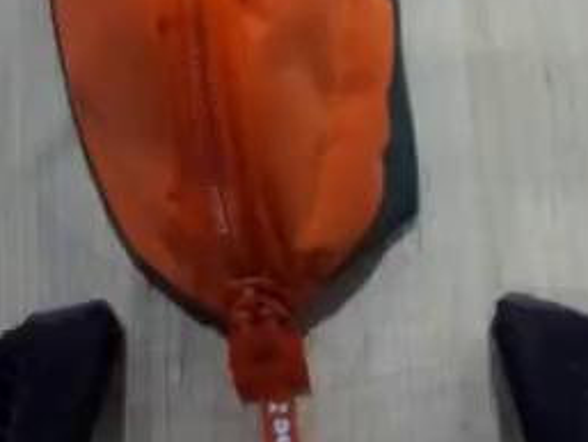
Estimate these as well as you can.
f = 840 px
> Estimate how far from the lens the surface at (454, 147) is.
22.6 cm.
> Depth estimate for the surface at (323, 330), please.
21.2 cm.
> how far away is the surface at (451, 379) from the camera in this shot
20.8 cm.
> How far does the surface at (358, 264) lie from the point of view of this shot?
21.7 cm.
> How far off is the surface at (417, 184) from whoever took this picture?
22.1 cm.
